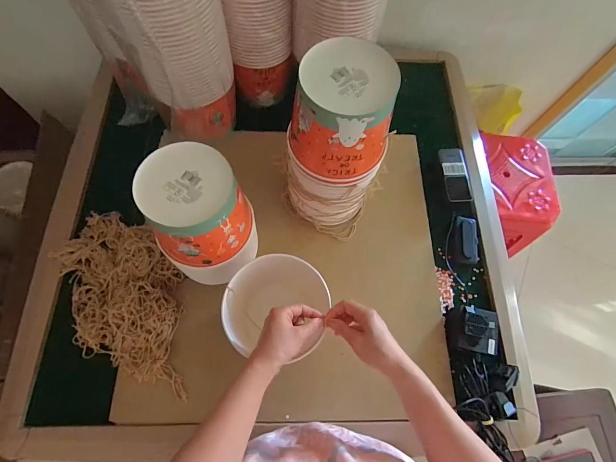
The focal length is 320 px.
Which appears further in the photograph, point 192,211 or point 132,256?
point 132,256

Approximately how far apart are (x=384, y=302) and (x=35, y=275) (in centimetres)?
67.7

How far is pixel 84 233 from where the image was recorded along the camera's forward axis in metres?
0.643

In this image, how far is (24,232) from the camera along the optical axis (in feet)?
2.434

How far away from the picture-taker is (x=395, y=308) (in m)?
0.642

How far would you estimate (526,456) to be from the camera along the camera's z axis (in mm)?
839

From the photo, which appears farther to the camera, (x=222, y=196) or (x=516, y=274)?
(x=516, y=274)

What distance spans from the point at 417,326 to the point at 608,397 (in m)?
0.720

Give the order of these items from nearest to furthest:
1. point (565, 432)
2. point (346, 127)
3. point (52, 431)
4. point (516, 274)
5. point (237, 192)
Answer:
point (346, 127) < point (237, 192) < point (52, 431) < point (565, 432) < point (516, 274)

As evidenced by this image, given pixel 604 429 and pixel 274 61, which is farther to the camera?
pixel 604 429

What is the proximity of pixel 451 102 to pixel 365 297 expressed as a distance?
1.788 ft

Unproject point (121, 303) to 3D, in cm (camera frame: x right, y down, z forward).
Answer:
(-31.7, 12.3, 55.4)

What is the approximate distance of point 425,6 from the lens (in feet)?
3.330

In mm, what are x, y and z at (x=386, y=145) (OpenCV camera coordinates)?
(127, -138, 526)

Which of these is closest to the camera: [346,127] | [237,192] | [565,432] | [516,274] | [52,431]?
[346,127]

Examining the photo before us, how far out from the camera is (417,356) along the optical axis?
608 mm

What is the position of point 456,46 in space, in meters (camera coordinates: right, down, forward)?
(0.501, -0.619, 1.093)

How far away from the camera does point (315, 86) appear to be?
0.410m

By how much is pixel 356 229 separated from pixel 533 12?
37.30 inches

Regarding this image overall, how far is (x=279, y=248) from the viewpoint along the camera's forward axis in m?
0.670

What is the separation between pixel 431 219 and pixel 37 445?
0.830 metres

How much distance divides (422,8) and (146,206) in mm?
1060

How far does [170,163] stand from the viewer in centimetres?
44.1
